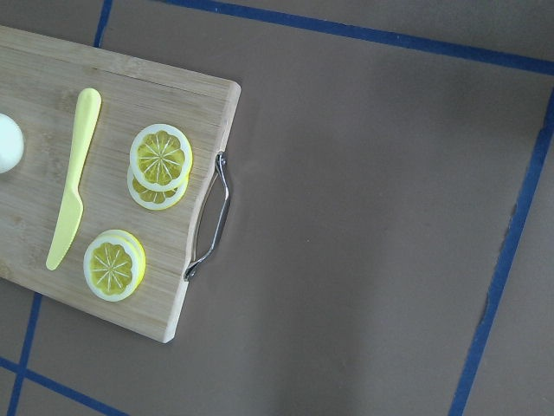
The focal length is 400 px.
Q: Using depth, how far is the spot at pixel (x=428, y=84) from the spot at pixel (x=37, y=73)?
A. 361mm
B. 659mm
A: A
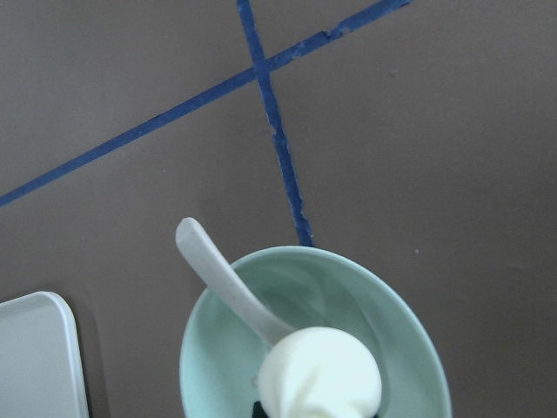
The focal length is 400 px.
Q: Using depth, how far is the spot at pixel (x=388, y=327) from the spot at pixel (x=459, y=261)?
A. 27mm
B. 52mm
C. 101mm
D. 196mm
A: B
